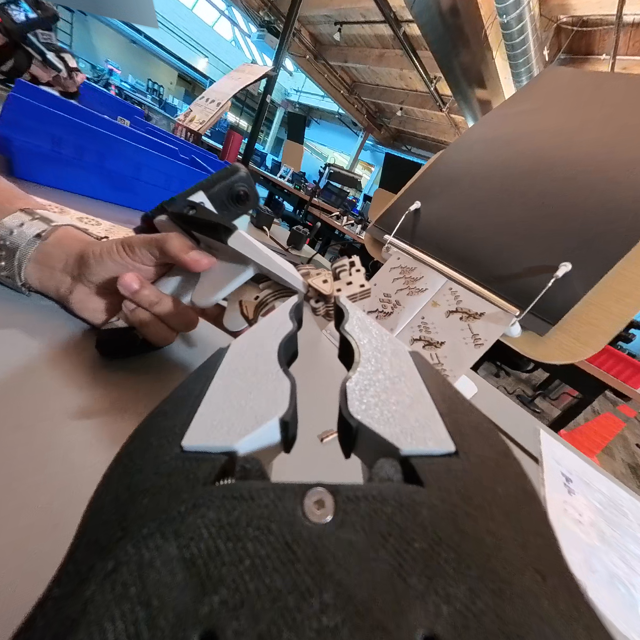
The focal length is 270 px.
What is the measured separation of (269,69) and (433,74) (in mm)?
4663

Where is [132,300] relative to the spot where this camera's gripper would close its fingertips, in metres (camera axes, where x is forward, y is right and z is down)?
(0.036, -0.132, 0.001)

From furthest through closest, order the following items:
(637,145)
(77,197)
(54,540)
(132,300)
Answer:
1. (77,197)
2. (637,145)
3. (132,300)
4. (54,540)

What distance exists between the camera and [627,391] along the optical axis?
112.5cm

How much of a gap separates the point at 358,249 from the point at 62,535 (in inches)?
87.14

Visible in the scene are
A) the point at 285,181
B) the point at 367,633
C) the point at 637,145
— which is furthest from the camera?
the point at 285,181

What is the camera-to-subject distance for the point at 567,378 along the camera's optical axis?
1.368 m

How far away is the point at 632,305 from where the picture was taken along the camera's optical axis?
276 mm

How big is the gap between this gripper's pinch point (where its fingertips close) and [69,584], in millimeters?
130

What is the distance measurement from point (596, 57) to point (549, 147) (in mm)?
4602

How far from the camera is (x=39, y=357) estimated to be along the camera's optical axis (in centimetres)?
17.8

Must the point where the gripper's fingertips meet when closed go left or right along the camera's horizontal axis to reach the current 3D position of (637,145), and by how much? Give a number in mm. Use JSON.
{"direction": "right", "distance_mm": 395}

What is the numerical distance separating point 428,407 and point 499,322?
289 mm

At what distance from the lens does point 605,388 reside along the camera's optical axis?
1.319 metres

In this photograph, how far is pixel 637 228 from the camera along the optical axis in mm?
295

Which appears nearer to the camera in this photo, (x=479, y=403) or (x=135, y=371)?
(x=135, y=371)

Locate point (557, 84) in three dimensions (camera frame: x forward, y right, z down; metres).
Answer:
(0.433, 0.384, -0.379)

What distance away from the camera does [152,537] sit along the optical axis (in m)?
0.046

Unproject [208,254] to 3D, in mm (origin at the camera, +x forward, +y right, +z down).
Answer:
(188, -78, -46)

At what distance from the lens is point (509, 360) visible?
1.902m

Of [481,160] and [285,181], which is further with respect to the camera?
[285,181]

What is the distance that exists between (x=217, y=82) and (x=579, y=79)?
1335 mm

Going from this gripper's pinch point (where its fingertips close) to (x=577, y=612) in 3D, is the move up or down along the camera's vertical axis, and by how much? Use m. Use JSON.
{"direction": "down", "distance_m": 0.059}

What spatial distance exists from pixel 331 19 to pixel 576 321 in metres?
6.360

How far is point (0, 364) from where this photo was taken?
0.164m

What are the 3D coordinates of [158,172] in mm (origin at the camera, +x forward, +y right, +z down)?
(447, -268, -246)

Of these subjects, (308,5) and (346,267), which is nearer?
(346,267)
